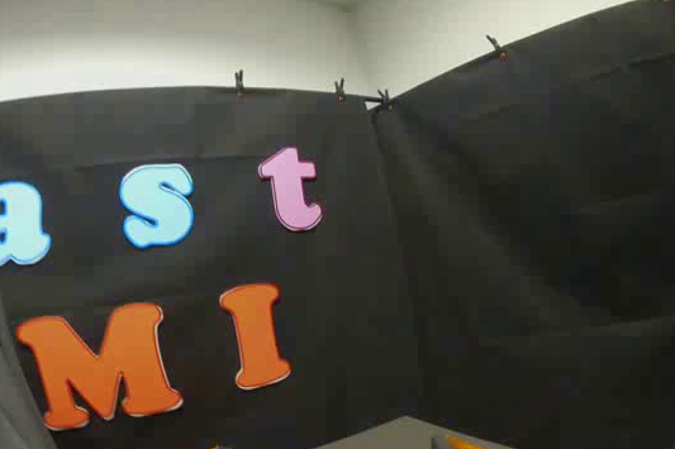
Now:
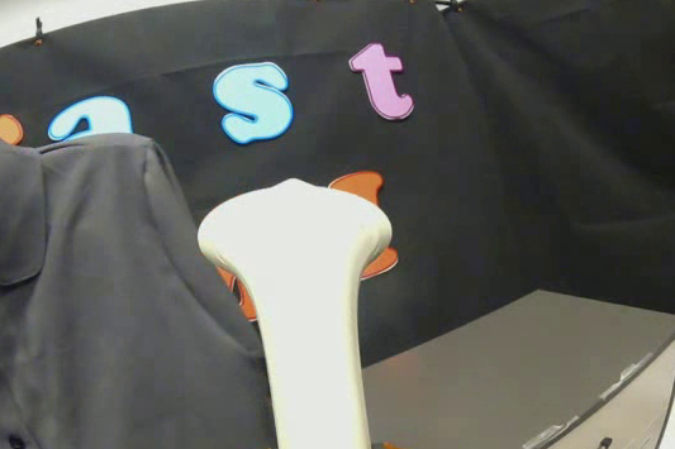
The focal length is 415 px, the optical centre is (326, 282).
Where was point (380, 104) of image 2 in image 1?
[285, 214]
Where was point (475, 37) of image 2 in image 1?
[400, 138]
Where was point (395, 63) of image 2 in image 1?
[308, 169]
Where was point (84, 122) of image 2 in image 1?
[1, 205]
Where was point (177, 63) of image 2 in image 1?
[92, 158]
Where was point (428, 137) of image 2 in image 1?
[334, 247]
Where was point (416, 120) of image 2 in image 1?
[322, 231]
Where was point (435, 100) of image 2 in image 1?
[345, 208]
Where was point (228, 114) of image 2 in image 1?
[131, 216]
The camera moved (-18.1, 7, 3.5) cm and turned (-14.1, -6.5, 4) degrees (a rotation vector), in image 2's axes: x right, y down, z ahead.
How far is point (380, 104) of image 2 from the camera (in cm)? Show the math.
Match in image 1: (285, 214)
Lens distortion: too large to triangulate
Depth ≈ 117.9 cm
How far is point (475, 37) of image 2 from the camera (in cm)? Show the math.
Match in image 1: (400, 138)
Lens distortion: too large to triangulate
Depth ≈ 125.4 cm
